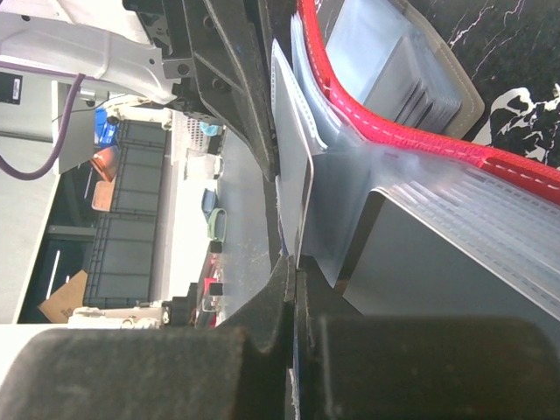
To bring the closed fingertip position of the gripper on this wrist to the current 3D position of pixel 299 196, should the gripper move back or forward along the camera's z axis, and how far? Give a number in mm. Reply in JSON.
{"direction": "back", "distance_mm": 24}

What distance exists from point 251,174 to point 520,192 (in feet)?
1.920

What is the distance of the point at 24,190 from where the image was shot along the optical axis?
2797 mm

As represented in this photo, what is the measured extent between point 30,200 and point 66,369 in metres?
3.242

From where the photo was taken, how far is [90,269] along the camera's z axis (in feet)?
7.557

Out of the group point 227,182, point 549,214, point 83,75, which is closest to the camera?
point 549,214

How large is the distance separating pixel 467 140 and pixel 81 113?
1.153m

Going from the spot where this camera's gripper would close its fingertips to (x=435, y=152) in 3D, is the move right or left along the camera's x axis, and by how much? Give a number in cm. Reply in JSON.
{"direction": "right", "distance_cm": 3.4}

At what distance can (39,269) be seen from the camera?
2.590 m

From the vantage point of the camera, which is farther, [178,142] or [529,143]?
[178,142]

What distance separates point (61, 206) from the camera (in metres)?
2.850

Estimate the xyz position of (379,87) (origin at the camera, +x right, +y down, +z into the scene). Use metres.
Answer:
(0.063, -0.078, 0.237)

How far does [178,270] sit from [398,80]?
235.6cm

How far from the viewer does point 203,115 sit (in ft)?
1.681

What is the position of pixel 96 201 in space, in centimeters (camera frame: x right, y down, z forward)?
(-119.3, -5.4, 254.7)

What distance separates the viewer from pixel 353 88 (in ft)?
0.893

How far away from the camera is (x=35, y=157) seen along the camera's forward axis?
2.976 m

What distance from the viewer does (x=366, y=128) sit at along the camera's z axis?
11.1 cm

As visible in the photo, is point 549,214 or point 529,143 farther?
point 529,143

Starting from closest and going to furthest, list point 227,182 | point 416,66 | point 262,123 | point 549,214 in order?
point 549,214 < point 262,123 < point 416,66 < point 227,182

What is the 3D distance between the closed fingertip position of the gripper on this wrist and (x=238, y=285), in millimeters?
561

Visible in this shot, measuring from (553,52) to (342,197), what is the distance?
0.348ft

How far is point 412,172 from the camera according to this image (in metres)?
0.104

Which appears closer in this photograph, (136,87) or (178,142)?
(136,87)

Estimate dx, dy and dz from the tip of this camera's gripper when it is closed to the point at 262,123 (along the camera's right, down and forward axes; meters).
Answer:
(-0.014, -0.054, -0.001)

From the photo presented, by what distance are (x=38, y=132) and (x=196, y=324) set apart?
2.763 m

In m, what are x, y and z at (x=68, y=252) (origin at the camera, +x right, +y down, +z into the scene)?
(-1.451, 0.293, 2.688)
